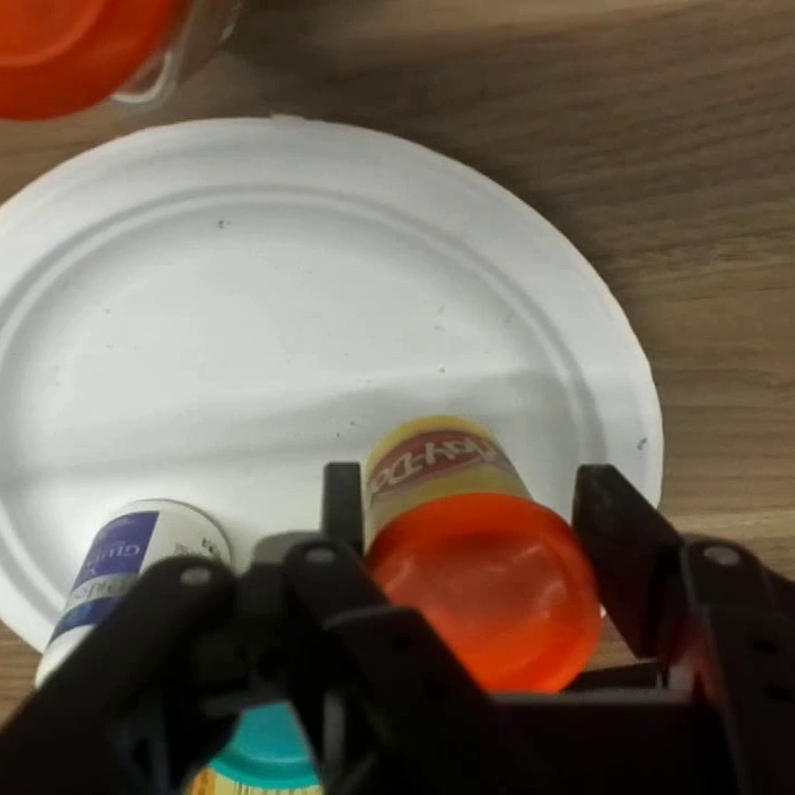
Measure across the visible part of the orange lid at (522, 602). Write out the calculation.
True size ≈ 4.6 cm
Endpoints: (421, 505), (585, 663)
Size in pixels = √((585 - 421)² + (663 - 505)²) = 228 px
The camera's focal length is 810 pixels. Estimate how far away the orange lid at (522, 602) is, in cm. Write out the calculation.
Distance from the camera = focal length · true size / size in pixels = 810 · 4.6 / 228 = 16.3 cm
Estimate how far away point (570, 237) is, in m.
0.216
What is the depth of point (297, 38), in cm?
19.5
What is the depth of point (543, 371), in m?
0.225
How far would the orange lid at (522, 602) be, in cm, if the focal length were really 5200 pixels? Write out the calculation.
Distance from the camera = focal length · true size / size in pixels = 5200 · 4.6 / 228 = 104.9 cm
